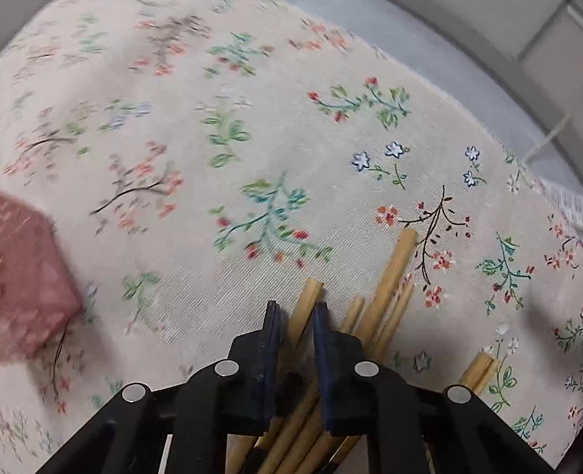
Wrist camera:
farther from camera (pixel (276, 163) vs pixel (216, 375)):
Pixel (276, 163)
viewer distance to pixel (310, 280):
13.1 cm
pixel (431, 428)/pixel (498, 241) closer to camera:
Pixel (431, 428)
